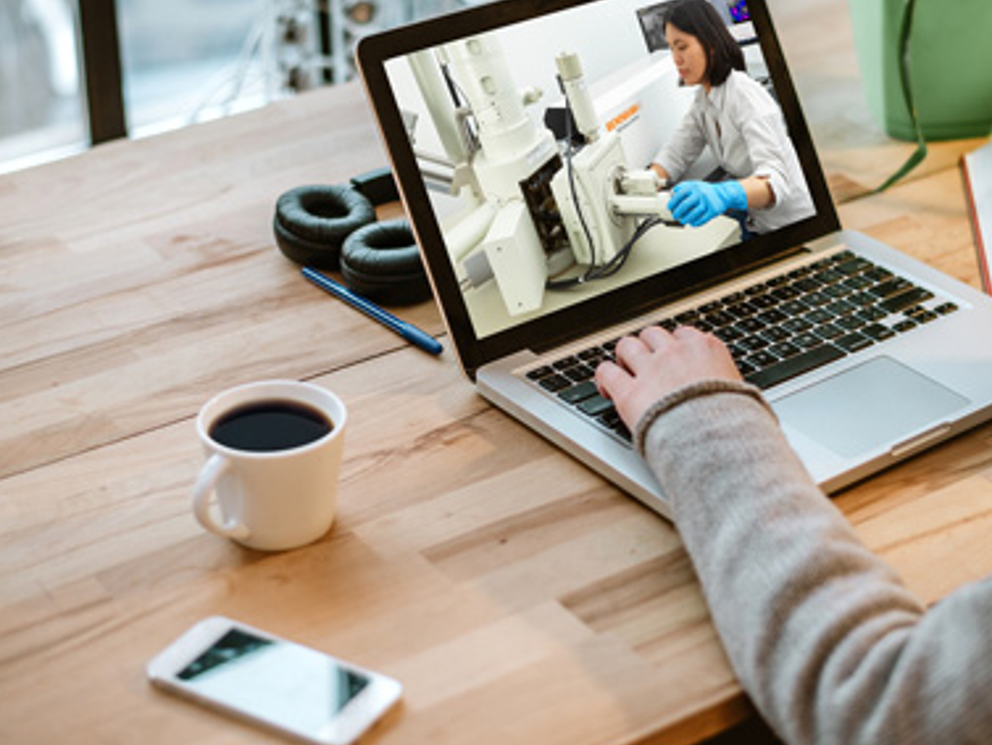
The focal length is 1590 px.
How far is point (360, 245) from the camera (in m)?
1.30
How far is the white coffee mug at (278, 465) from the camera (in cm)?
95.9
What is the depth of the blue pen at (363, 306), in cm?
124.0
